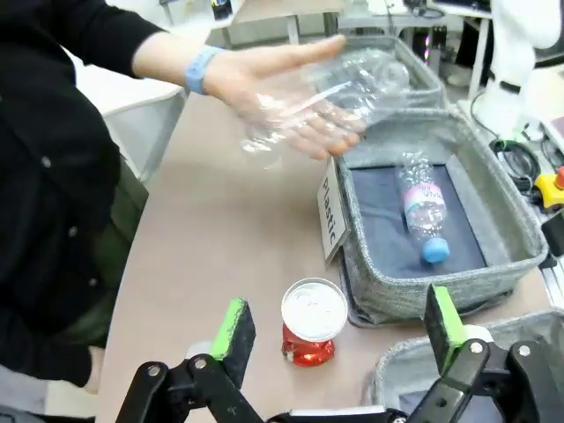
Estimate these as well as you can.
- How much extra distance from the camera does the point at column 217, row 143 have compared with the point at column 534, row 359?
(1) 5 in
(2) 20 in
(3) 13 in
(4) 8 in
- (2)
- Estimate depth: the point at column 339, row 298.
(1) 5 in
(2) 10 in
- (2)
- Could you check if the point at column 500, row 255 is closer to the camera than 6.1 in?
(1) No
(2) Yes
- (1)
